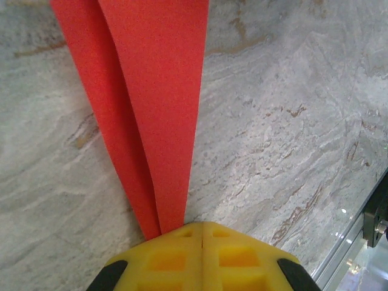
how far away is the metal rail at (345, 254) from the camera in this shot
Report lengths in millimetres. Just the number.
233

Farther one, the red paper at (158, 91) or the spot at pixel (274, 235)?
spot at pixel (274, 235)

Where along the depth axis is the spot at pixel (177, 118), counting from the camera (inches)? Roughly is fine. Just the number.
3

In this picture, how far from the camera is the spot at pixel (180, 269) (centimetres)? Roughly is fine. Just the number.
7

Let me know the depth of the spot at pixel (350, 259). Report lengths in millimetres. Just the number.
244

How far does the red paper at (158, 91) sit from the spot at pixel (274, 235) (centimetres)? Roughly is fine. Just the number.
11

